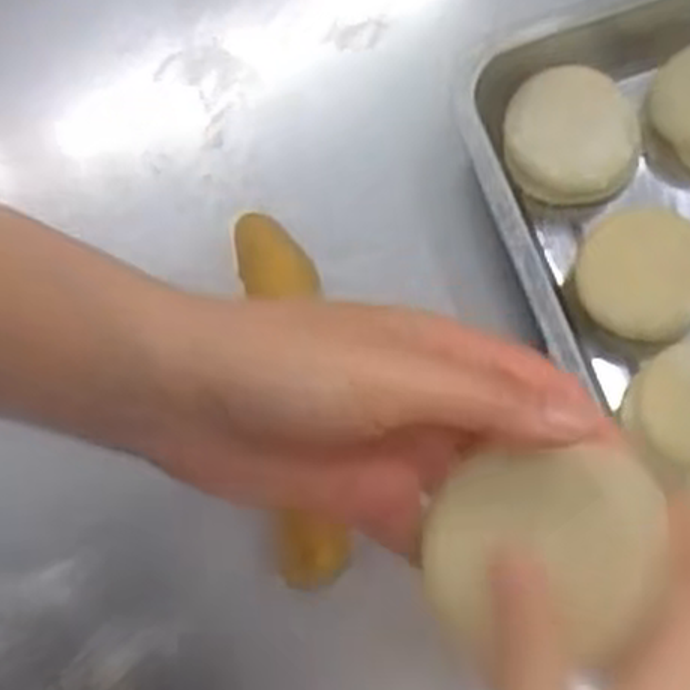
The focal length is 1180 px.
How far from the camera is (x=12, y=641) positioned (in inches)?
22.26

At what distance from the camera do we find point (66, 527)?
0.613 m

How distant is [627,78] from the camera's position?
0.624 meters

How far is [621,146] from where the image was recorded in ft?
1.962

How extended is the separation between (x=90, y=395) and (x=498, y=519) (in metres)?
0.115

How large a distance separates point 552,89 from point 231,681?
33.1cm

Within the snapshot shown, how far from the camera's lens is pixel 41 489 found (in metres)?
0.619

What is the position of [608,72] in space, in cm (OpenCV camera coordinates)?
(13.3, -13.5, 61.4)

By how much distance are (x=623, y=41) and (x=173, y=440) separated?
389 mm

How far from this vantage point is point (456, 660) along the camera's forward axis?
21.36 inches

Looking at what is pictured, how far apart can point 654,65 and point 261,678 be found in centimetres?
36.7

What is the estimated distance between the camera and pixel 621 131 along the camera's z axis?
599 millimetres

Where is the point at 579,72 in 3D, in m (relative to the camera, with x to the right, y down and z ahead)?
(0.118, -0.133, 0.610)

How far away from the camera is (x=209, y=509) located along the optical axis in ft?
2.001

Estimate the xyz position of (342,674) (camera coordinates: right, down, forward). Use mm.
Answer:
(-2, 157, 552)

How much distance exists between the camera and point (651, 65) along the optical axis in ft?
2.046

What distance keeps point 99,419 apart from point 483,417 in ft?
0.347
